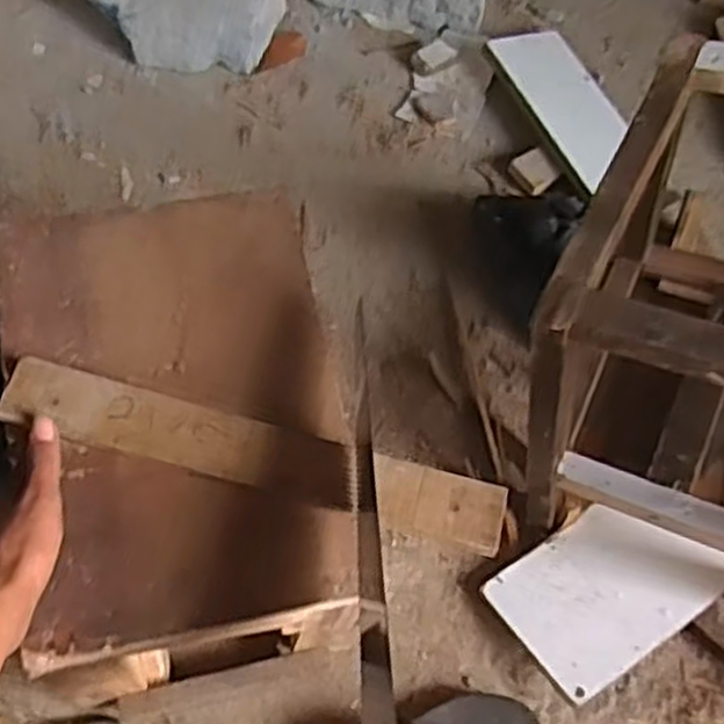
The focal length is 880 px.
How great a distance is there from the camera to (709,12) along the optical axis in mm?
1099

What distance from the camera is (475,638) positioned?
0.739 meters

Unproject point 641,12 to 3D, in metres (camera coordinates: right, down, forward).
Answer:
(0.334, -0.422, 1.102)

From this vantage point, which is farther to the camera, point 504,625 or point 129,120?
point 129,120

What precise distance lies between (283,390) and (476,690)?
31.8 cm

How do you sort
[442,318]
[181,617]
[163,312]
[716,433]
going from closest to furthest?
[181,617], [163,312], [716,433], [442,318]

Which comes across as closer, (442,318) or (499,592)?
(499,592)

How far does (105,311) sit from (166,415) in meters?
0.098

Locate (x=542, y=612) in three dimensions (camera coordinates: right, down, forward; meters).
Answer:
(0.148, 0.207, 0.731)

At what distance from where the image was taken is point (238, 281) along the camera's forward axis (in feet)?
2.050

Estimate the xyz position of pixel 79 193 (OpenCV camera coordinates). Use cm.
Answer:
(-30.2, -18.0, 92.3)

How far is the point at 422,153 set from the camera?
3.205ft

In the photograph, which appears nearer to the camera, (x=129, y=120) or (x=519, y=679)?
(x=519, y=679)

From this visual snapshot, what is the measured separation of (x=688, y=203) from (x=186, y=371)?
23.29 inches

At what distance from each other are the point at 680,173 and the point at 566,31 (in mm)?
227

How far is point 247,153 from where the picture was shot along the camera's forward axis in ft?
3.151

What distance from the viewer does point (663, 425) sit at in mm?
701

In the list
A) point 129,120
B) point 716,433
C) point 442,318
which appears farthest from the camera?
point 129,120

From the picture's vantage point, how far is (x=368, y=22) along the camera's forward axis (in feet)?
3.505

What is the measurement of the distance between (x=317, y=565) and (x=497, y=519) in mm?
117

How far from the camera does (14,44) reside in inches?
39.73

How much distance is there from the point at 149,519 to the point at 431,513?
178 mm

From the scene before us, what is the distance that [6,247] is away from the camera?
63.0 centimetres
